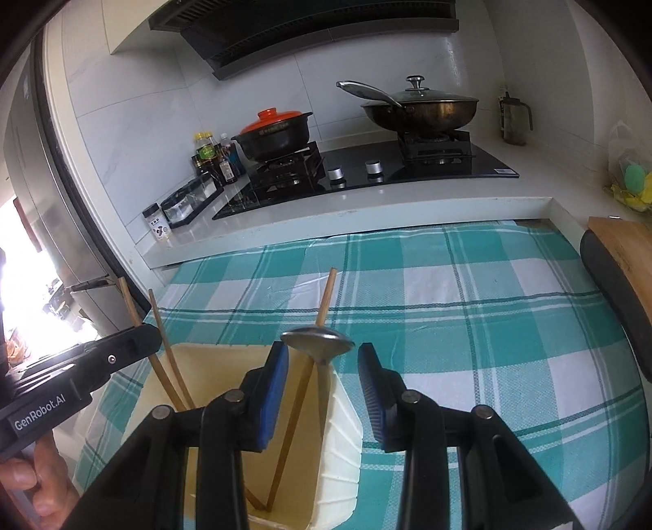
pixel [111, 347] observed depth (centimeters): 10
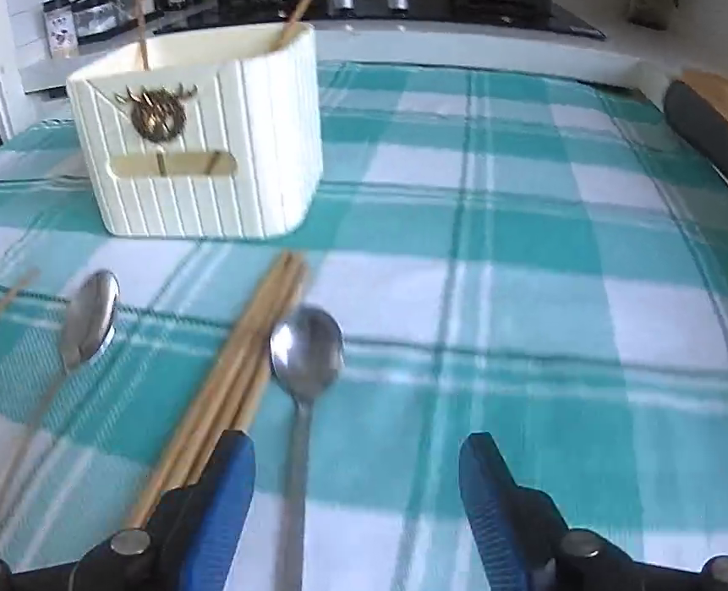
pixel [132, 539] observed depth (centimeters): 7
